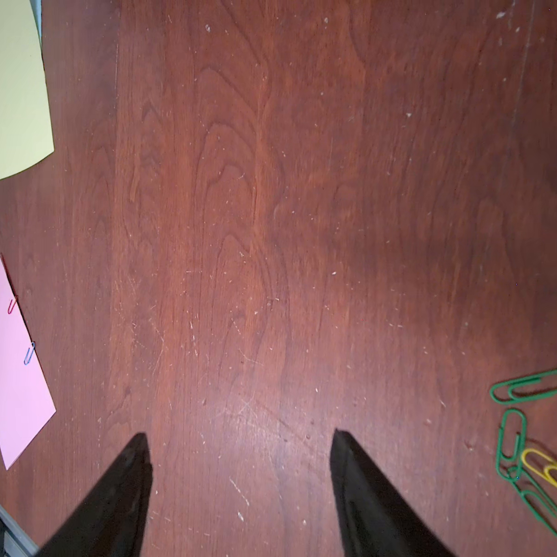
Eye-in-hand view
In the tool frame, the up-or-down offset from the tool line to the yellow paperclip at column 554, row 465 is 3.2cm down.
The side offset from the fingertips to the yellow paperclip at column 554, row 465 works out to 12.3cm to the right.
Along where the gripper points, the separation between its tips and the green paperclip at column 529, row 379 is 3.6cm.
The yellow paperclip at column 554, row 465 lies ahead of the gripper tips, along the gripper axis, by 1.8cm.
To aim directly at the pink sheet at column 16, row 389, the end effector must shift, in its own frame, down.
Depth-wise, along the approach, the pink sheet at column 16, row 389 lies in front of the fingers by 20.9cm.
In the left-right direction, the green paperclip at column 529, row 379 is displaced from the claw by 11.8cm to the right.
